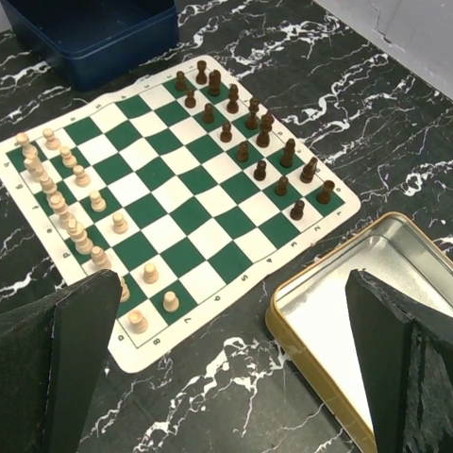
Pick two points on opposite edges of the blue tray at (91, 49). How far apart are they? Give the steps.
Actual size: about 20.0 cm
Opposite edges: (28, 45), (175, 45)
Apparent size = 175 - 28 = 147 px
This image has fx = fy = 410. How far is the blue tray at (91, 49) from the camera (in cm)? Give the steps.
Depth = focal length * actual size / apparent size = 410 * 20.0 / 147 = 55.8 cm
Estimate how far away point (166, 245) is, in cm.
45.5
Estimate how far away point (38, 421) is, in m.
0.092
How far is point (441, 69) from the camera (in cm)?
63.6
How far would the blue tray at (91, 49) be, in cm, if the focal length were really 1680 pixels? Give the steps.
Depth = focal length * actual size / apparent size = 1680 * 20.0 / 147 = 228.6 cm
